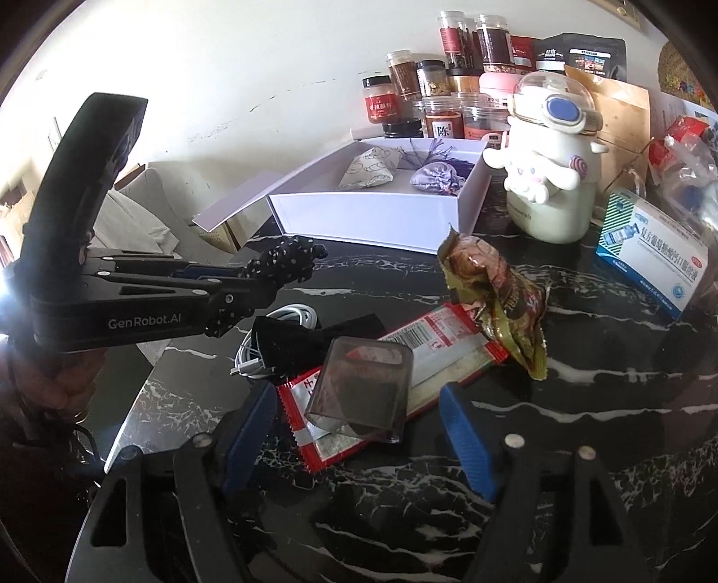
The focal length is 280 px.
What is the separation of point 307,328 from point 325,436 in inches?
2.93

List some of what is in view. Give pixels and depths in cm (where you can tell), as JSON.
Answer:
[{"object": "cartoon-dog bottle", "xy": [552, 180], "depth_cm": 15.8}, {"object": "smoky clear plastic case", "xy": [364, 386]}, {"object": "blue-white medicine box", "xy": [651, 260]}, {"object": "black cloth", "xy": [314, 341], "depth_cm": 18.1}, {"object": "white cable", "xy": [307, 315]}, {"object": "red snack packet", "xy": [449, 345], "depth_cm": 16.7}]

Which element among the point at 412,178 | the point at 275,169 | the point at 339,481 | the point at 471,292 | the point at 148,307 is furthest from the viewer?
the point at 275,169

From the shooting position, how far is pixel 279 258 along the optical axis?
167 mm

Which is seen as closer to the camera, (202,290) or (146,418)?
(202,290)

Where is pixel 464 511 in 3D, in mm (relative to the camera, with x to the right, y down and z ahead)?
(56, 103, 106)

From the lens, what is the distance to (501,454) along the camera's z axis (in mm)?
66

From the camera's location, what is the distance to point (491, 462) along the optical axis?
0.064 m

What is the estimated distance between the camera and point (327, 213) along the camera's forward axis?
0.278 m

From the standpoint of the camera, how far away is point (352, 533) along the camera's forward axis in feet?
0.362

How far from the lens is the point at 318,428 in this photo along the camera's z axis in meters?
0.148

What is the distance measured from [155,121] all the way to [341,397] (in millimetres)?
1146

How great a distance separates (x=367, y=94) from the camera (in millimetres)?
454

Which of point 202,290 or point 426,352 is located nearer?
point 202,290

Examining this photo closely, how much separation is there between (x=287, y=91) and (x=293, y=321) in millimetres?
647

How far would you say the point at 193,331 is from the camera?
0.353ft

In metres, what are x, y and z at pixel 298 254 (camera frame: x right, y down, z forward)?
(-0.037, -0.035, 0.168)

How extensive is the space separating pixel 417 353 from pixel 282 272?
99 mm
